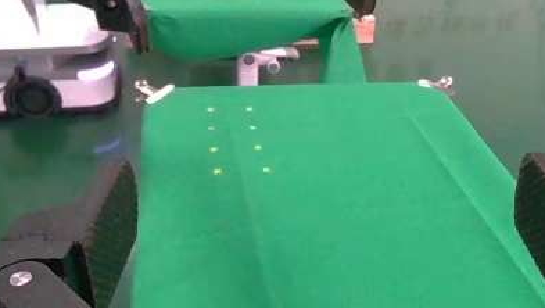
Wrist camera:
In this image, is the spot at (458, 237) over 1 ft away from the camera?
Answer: Yes.
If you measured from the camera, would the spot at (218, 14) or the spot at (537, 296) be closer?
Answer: the spot at (537, 296)
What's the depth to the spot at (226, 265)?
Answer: Estimated at 2.5 ft.
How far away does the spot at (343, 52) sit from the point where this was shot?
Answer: Roughly 4.9 ft.
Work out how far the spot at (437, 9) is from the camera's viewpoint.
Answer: Somewhere near 9.5 ft.
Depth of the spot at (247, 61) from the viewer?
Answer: It's roughly 5.3 ft from the lens.
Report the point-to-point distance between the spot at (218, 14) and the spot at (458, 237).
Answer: I get 2.8 ft.
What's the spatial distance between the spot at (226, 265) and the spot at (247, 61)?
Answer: About 3.1 ft, straight-line.
